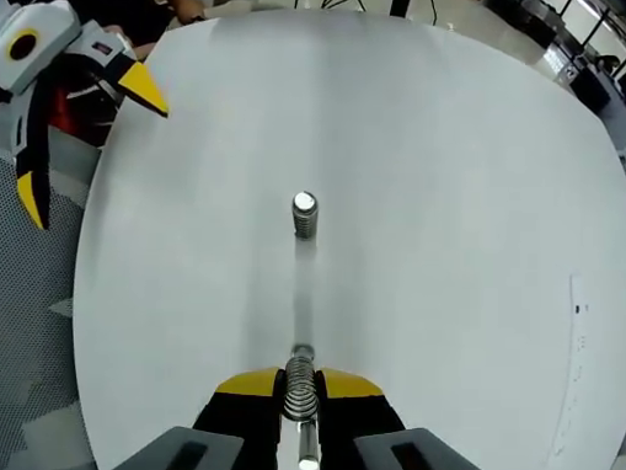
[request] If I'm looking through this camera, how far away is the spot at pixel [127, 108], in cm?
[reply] Roughly 24.8 centimetres.
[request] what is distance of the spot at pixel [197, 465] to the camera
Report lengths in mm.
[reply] Roughly 38 millimetres.
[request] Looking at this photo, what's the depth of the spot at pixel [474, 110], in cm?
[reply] Roughly 25.7 centimetres.
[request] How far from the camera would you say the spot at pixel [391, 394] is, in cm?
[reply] Roughly 16.8 centimetres.
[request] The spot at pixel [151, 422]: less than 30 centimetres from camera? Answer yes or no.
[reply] Yes.
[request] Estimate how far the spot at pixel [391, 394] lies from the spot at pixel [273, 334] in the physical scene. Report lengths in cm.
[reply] Roughly 10.5 centimetres.
